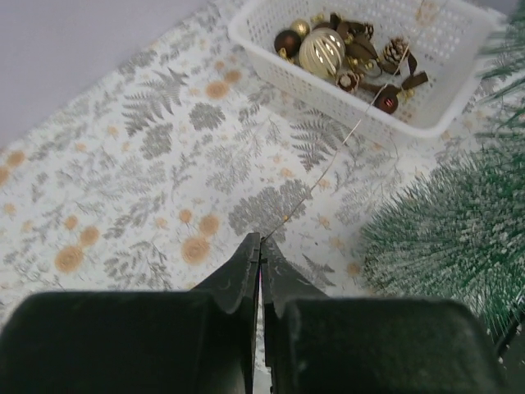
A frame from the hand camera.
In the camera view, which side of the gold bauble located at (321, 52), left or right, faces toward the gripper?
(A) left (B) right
A
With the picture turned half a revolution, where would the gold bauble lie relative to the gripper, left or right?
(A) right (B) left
B
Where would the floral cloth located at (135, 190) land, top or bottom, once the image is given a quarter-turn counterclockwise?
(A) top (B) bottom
B
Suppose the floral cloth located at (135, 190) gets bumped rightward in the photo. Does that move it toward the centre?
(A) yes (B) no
A
